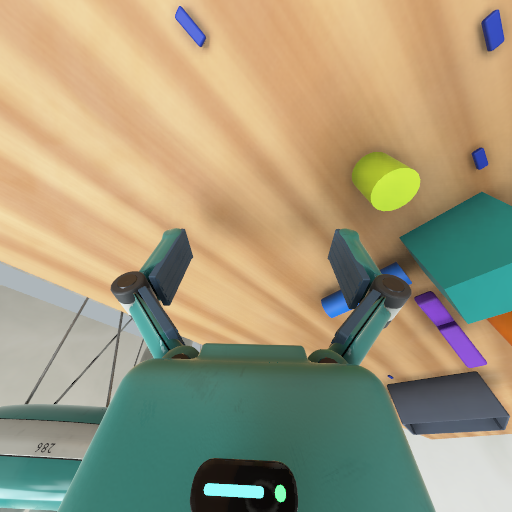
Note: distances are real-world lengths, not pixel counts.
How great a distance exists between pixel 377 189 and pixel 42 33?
183 mm

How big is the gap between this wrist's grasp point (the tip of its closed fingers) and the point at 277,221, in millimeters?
33

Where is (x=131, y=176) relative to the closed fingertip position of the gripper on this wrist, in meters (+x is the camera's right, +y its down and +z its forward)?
(-0.090, -0.047, 0.003)

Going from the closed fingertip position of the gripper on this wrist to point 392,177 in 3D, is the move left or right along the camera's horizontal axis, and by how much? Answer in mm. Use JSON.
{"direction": "right", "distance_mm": 68}

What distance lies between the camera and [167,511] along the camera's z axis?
0.113 feet

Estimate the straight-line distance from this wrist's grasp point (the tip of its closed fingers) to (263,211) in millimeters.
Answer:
31

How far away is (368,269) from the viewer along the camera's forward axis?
98 millimetres

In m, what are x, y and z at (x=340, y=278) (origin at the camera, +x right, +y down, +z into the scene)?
(0.050, 0.013, 0.119)

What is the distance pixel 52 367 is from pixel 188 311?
1884 mm

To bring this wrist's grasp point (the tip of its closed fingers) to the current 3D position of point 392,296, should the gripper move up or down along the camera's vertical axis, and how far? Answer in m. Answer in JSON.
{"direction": "down", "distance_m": 0.026}

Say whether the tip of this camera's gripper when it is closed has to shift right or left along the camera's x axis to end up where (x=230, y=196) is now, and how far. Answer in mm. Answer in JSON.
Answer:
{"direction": "left", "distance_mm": 21}

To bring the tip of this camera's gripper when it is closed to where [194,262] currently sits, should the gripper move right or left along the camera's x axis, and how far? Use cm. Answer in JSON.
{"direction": "left", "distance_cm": 6.1}

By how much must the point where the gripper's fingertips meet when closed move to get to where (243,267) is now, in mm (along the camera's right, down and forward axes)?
(-14, 20, 57)

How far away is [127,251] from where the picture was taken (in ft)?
0.608

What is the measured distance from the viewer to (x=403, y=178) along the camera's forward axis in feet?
0.338

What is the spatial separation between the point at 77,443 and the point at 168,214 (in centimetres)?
37.8

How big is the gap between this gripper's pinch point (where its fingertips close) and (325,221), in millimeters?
60

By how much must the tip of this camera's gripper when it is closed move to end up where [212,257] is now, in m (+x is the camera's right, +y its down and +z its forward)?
(-0.043, 0.010, 0.050)

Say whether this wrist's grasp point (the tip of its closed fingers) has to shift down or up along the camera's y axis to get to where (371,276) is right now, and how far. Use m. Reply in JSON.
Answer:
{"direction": "down", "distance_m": 0.019}

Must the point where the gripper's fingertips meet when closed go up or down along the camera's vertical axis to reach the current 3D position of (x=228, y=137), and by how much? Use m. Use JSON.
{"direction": "up", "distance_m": 0.064}
